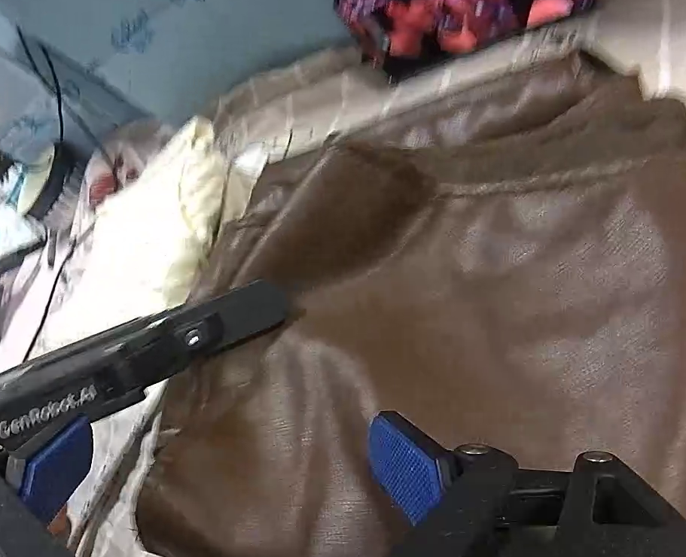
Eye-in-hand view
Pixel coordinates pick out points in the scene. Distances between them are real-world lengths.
The spot at (415,199) and the spot at (0,556): distance?
I'd say 0.212 metres.
Estimate how far from the lens the spot at (62,281) is.
I'd say 0.609 metres.
Find which of the spot at (0,556) and the spot at (245,109) lies farther from the camera.
The farther one is the spot at (245,109).
